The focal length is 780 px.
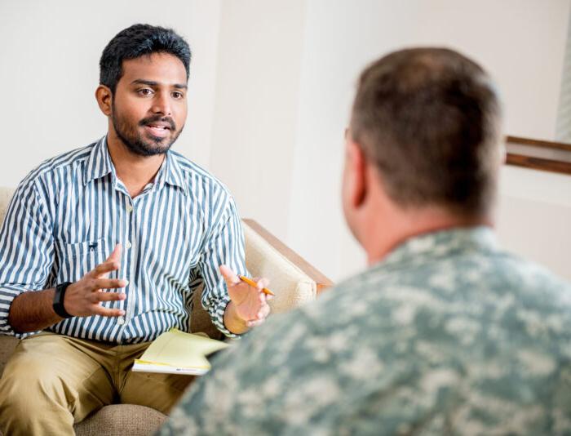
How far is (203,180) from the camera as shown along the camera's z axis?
209 centimetres

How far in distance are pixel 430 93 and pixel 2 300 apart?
129cm

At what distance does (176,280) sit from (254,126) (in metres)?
1.27

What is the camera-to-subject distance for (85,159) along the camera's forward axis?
199cm

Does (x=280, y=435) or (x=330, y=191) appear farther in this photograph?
(x=330, y=191)

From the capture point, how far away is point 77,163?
1.97 metres

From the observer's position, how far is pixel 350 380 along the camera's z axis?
720 mm

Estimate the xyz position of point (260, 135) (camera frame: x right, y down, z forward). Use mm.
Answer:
(-100, -328, 3141)

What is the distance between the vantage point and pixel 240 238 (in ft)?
6.84

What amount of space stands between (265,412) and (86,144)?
2.25m

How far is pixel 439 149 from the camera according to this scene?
2.69 feet

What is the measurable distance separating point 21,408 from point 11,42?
1.45m

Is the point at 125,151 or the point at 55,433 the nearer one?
the point at 55,433

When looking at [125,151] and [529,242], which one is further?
[529,242]

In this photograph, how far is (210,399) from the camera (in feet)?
2.59

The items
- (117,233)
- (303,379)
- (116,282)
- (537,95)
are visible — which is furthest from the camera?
(537,95)

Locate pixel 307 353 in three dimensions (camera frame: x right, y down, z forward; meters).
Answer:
(0.02, 0.13, 0.74)

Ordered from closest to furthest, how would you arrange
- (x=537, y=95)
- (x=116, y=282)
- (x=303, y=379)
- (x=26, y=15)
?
1. (x=303, y=379)
2. (x=116, y=282)
3. (x=26, y=15)
4. (x=537, y=95)

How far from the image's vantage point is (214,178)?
211 centimetres

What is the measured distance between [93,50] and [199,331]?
3.81 feet

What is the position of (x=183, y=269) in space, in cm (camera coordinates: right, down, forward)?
(-26, 13, 202)

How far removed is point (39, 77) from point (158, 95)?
2.93 feet

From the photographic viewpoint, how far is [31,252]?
6.09ft
